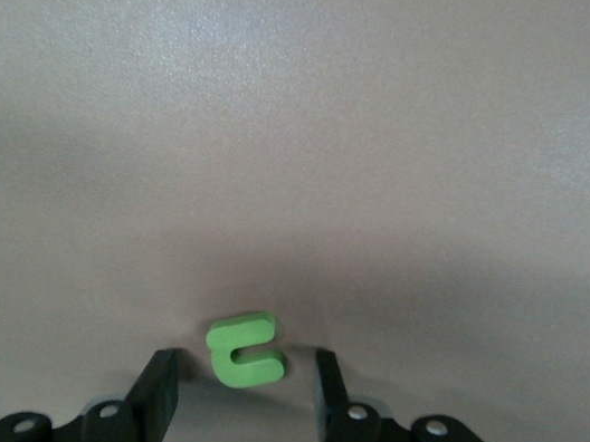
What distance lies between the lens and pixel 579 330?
0.155 metres

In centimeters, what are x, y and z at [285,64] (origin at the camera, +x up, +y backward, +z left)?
(5.3, -14.5, 0.3)

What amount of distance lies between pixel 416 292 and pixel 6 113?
0.159m

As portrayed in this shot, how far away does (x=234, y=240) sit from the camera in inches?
6.01

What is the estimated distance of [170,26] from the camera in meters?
0.144

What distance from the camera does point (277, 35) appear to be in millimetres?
144

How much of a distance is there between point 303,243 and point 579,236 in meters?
0.094

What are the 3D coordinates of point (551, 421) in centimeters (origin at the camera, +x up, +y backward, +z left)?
(-7.2, -15.9, -9.2)

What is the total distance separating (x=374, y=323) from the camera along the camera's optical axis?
0.155 metres

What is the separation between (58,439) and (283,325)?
0.077m

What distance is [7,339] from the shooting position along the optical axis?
158 millimetres

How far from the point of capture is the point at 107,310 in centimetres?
15.6

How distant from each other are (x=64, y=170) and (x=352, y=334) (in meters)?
0.119

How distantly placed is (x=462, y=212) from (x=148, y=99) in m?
0.115

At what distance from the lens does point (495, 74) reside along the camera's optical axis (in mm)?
145

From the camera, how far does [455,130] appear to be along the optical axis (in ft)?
0.483

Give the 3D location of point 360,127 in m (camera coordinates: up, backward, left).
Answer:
(0.032, -0.147, -0.022)

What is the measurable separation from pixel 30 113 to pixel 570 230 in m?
0.192
